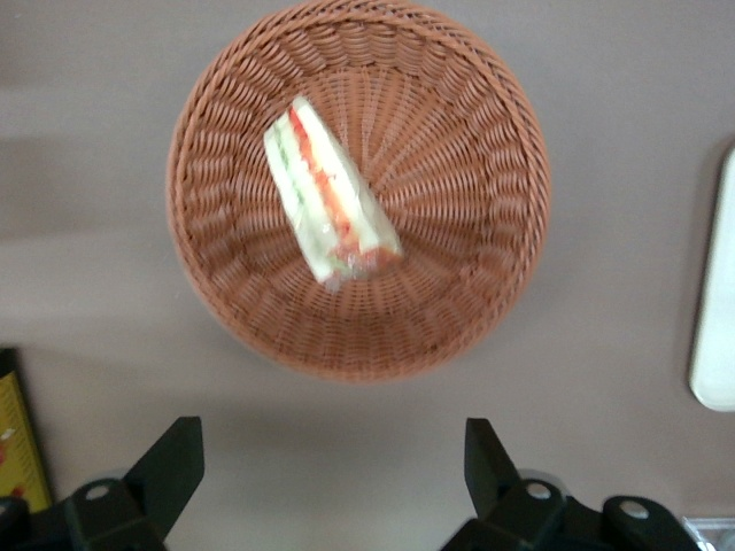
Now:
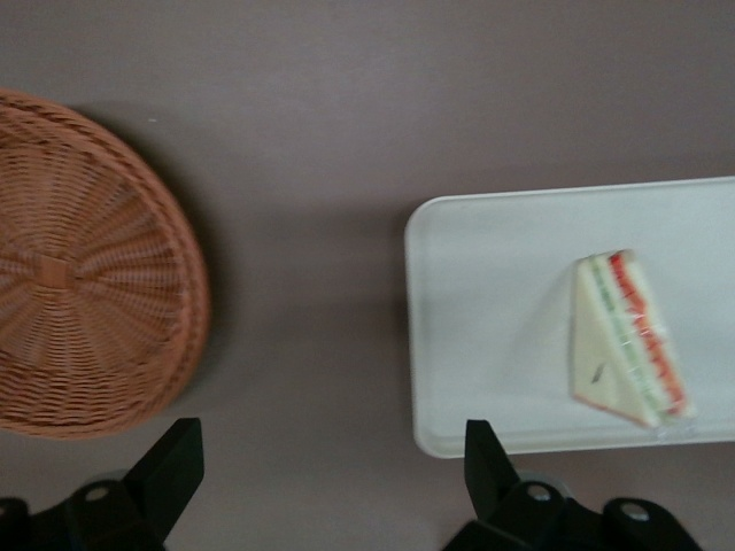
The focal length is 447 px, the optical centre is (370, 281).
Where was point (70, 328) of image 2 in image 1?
hidden
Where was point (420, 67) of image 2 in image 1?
out of view
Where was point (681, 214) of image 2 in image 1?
out of view
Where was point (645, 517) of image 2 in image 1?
on the gripper
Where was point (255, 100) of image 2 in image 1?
[596, 22]
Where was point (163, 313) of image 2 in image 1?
[462, 250]
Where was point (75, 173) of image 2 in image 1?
[401, 96]
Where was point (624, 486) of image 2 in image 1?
out of view
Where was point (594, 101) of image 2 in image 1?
out of view
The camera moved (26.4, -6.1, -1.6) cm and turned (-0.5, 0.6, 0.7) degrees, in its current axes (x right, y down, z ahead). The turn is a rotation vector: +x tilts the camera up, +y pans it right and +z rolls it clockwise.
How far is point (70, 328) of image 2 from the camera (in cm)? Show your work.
Match in image 1: hidden, so can't triangulate
Depth by eye ≈ 40.9 cm
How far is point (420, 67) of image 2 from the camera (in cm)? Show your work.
Match in image 1: out of view, so can't triangulate
Depth by eye ≈ 35.3 cm
